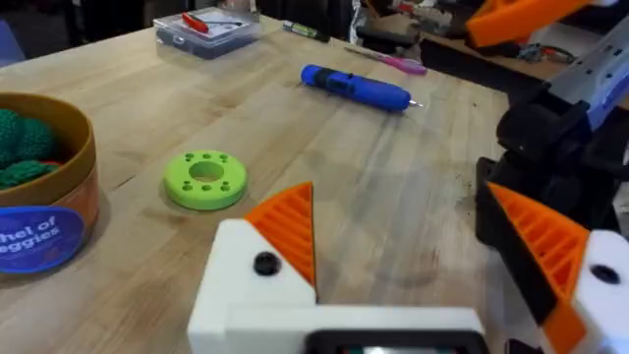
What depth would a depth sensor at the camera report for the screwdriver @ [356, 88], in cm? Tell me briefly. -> Looking through the camera, the screwdriver @ [356, 88] is about 64 cm away.
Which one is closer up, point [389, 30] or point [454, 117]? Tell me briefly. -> Of point [389, 30] and point [454, 117], the camera is closer to point [454, 117].
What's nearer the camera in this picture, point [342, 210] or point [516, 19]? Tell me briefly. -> Of point [342, 210] and point [516, 19], the lower depth value goes to point [516, 19].
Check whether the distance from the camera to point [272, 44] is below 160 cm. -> yes
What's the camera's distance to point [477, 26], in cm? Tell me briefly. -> The z-distance from the camera to point [477, 26] is 20 cm.
